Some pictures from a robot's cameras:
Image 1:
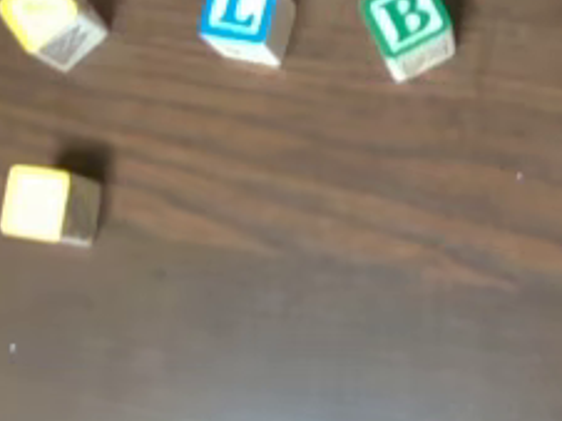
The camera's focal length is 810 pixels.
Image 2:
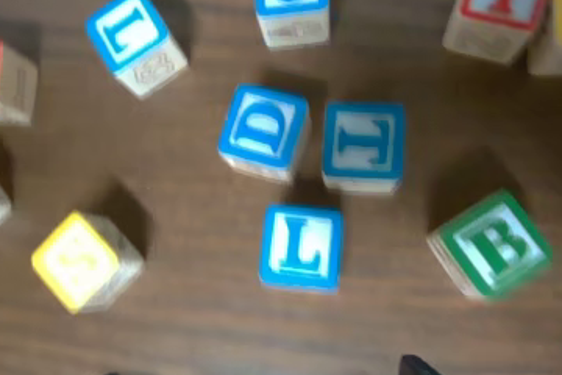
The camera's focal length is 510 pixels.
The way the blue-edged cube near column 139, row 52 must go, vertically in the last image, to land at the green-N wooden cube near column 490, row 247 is down.
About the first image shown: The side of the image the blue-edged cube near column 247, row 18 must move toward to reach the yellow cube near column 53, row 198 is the left.
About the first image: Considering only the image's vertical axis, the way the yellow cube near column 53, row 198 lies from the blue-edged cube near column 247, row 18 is down.
